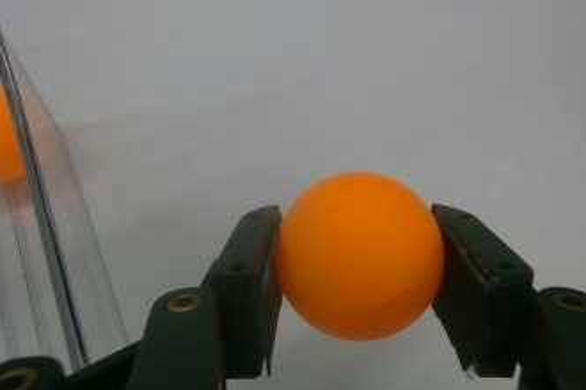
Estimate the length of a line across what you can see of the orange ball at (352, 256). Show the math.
Physical size ≈ 3.6 cm
Opposite edges: (277, 256), (443, 256)
Size in the image = 443 - 277 = 166 px
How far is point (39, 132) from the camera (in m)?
0.190
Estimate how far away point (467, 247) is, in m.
0.078
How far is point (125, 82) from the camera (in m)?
0.216
